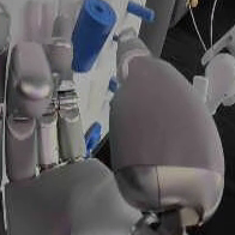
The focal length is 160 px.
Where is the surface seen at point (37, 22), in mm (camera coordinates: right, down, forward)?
(-68, -64, 115)

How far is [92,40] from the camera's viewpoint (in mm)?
139

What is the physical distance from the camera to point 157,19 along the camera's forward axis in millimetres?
446

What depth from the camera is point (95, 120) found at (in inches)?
13.36

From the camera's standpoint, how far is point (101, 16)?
13.0 cm

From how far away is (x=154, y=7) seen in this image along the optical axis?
372mm

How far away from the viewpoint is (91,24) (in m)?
0.128

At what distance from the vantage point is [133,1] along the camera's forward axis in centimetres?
24.9

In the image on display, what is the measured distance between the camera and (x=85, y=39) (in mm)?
137

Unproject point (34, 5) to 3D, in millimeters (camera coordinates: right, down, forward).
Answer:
(-67, -72, 104)

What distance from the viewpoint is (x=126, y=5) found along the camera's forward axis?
0.231m

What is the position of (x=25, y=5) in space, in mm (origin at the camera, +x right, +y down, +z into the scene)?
(-71, -69, 97)
